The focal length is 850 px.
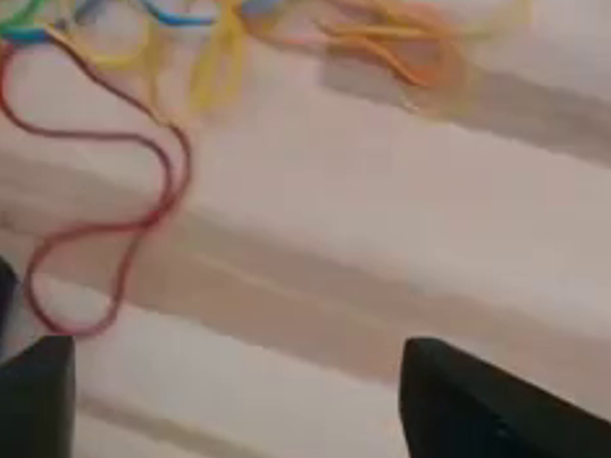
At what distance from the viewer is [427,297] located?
292 mm

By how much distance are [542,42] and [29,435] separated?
244 mm

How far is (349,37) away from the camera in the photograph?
0.286m

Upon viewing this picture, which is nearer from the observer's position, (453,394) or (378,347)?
(453,394)

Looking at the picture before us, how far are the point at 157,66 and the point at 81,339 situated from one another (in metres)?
0.100

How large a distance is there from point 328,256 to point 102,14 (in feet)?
0.373

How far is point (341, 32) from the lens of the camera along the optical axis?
286 mm

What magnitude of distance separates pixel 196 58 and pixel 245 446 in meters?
0.135

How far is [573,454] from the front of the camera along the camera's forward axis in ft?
0.250

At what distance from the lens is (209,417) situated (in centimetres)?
29.5

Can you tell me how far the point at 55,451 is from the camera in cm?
9.0

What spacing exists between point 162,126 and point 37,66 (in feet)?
0.163

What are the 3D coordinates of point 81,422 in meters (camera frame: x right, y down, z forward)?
(-0.081, 0.070, 0.296)

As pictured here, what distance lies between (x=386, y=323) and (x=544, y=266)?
0.177 feet

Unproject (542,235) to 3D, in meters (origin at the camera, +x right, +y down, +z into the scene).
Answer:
(0.075, 0.002, 0.291)

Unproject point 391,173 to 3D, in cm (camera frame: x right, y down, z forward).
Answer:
(2.7, -1.8, 28.9)

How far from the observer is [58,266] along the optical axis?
0.292m

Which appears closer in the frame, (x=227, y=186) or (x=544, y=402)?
(x=544, y=402)

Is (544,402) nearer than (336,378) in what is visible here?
Yes

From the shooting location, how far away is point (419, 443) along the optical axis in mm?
101

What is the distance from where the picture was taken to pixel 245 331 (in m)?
0.293
